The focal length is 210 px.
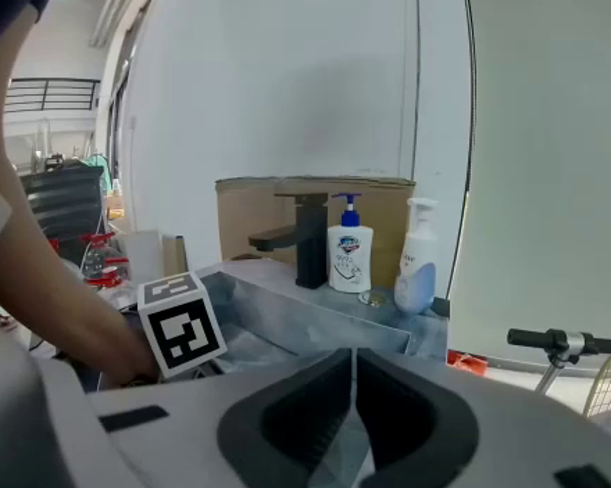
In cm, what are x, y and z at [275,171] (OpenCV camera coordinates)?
(-8.2, -18.9, 54.2)

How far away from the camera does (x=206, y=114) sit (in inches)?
27.65

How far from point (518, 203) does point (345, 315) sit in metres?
0.541

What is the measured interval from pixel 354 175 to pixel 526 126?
49.2 centimetres

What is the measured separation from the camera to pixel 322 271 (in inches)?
15.23

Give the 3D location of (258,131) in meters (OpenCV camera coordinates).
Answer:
(-0.139, -0.313, 0.555)

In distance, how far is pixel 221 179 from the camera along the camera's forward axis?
0.688 meters

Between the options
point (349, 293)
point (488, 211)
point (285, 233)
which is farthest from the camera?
point (488, 211)

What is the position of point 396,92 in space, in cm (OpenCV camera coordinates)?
(16.4, -30.1, 32.9)

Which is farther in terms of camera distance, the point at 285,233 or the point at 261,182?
the point at 261,182

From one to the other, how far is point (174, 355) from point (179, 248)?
93.5cm

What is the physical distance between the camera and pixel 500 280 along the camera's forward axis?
0.429 metres

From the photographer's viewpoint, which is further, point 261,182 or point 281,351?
point 261,182

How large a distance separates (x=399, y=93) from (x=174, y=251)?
1074 millimetres

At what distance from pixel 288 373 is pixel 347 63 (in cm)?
54.7

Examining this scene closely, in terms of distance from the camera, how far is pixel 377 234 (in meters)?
0.374

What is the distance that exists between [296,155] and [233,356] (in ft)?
1.513

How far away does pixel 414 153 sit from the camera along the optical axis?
1.083 feet

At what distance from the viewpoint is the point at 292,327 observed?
37.1 cm

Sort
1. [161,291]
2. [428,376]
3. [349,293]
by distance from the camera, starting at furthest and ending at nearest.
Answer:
[349,293], [161,291], [428,376]

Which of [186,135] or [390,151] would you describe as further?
[186,135]

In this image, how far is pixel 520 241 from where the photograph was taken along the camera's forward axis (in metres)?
0.380

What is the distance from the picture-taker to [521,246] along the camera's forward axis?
1.244 feet
